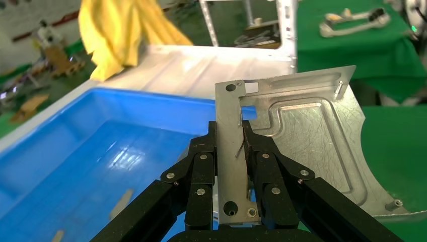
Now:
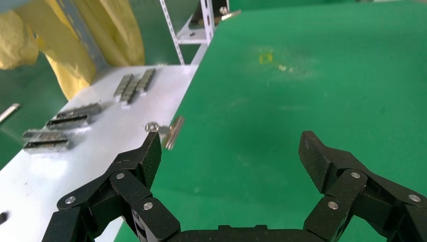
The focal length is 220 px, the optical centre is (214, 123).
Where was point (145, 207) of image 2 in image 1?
on the gripper
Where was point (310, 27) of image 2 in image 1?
[405, 130]
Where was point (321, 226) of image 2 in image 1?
on the gripper
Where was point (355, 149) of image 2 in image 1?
out of view
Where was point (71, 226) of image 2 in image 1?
on the gripper
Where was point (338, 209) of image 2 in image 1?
on the gripper
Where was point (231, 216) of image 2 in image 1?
out of view
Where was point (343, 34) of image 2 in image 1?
out of view
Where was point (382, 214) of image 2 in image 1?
on the gripper
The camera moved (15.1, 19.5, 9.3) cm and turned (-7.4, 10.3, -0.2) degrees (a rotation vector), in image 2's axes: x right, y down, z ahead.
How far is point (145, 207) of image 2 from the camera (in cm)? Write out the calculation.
Same point in image 1: it moves with the camera, so can't triangulate
Estimated depth: about 8.7 cm
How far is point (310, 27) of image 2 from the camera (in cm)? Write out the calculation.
Same point in image 1: (405, 130)
Lens distortion: small
With the camera's turn undone = (405, 130) rotated by (7.4, -10.3, 0.2) degrees = (345, 103)
Parallax in y = 103 - 27 = 76 px
Pixels from centre = 103 - 123 = -20 px
Depth = (focal length * move down - pixels from centre * move ahead) / parallax = (220 * 19.5 - (-20) * 9.3) / 76 = (4290 - (-186)) / 76 = 4476 / 76 = 58.9 cm
